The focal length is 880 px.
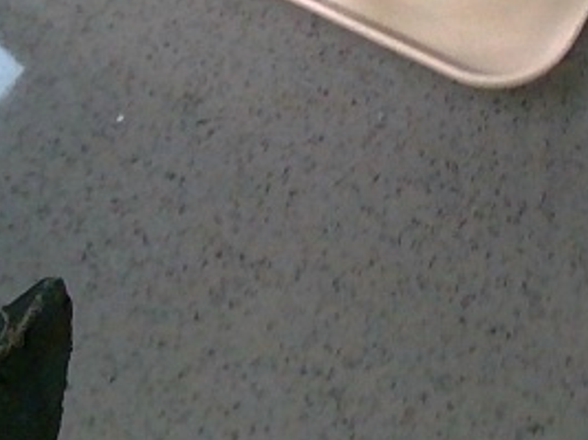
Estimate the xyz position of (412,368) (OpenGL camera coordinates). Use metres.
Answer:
(0.042, -0.051, -0.314)

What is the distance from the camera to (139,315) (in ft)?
1.112

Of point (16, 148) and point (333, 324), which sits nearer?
point (333, 324)

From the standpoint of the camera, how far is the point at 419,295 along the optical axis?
1.054 feet

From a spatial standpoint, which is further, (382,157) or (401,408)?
(382,157)

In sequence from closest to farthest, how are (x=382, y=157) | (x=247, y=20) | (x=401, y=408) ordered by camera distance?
(x=401, y=408), (x=382, y=157), (x=247, y=20)

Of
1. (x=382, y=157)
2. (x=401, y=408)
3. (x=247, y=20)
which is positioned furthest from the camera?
(x=247, y=20)

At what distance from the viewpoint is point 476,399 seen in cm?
30.6

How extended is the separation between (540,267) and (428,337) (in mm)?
48

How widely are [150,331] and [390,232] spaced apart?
0.315ft

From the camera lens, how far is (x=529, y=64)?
33.8cm

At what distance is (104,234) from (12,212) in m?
0.041

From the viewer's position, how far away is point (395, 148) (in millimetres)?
341

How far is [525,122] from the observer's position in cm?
33.4

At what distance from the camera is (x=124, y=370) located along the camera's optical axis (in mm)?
333

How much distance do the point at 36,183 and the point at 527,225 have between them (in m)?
0.196

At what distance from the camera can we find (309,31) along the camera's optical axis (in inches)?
14.34

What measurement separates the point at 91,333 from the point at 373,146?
12.7 centimetres

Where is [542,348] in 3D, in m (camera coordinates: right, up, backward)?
(0.087, -0.045, -0.307)

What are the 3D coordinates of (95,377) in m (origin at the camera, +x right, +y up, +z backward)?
(-0.071, -0.056, -0.334)

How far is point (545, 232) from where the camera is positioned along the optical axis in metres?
0.319

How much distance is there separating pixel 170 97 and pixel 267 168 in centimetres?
5.4

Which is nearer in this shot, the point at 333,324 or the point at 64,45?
the point at 333,324
